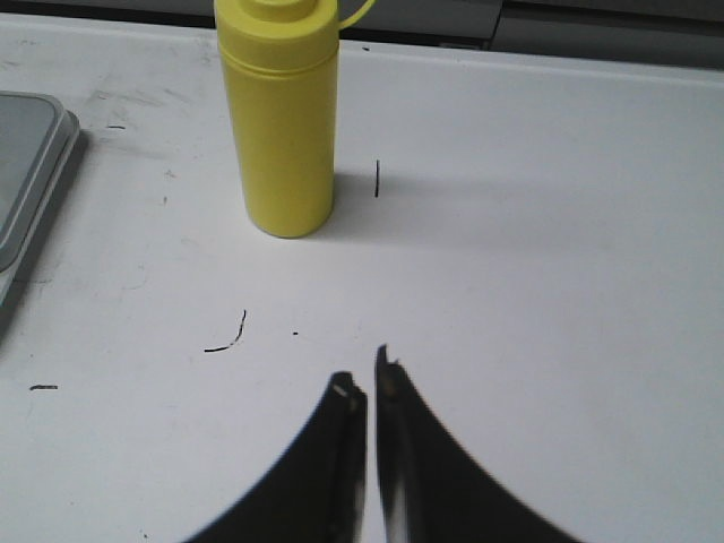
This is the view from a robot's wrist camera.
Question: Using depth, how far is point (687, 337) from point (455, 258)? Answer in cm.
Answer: 16.0 cm

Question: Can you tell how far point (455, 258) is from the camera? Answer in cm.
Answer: 39.7 cm

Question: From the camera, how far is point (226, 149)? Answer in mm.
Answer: 437 mm

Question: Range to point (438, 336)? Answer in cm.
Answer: 36.2 cm

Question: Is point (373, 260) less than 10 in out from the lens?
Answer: no

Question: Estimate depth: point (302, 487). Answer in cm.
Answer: 7.2 cm

